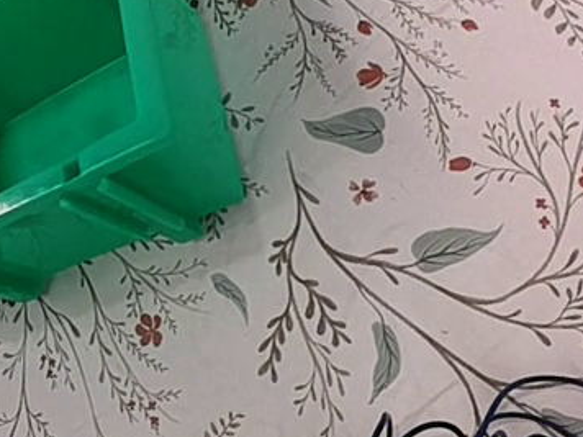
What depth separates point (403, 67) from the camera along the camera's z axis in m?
0.218

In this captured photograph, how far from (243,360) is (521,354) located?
101mm

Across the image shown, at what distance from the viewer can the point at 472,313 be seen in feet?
0.599

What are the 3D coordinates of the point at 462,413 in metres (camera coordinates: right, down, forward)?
(0.059, 0.064, 0.174)

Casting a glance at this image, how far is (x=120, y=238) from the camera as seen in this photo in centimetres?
22.2

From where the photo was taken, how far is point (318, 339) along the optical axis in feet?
0.647

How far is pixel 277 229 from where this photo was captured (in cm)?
21.5

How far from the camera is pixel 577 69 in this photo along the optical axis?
0.194 m

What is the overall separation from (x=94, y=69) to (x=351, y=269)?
16.6 cm

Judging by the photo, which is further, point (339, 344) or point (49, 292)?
point (49, 292)

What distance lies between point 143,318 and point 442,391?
0.403 feet

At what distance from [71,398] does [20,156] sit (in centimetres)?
13.3

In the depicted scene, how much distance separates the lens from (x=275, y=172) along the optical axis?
0.223 m

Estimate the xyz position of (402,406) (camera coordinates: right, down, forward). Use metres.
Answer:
(0.039, 0.063, 0.181)

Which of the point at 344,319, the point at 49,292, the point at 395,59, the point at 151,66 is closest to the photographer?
the point at 151,66

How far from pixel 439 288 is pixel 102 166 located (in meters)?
0.118

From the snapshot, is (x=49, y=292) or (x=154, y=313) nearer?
(x=154, y=313)

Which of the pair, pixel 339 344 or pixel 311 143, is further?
pixel 311 143

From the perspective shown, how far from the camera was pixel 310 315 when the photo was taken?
20.1cm

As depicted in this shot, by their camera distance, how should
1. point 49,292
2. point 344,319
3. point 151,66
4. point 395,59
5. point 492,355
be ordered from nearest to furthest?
point 151,66, point 492,355, point 344,319, point 395,59, point 49,292

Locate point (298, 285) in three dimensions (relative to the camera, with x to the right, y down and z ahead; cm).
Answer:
(0.3, 2.5, 20.6)

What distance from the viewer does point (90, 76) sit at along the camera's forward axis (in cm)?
26.7

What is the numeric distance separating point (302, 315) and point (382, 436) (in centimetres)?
5.3
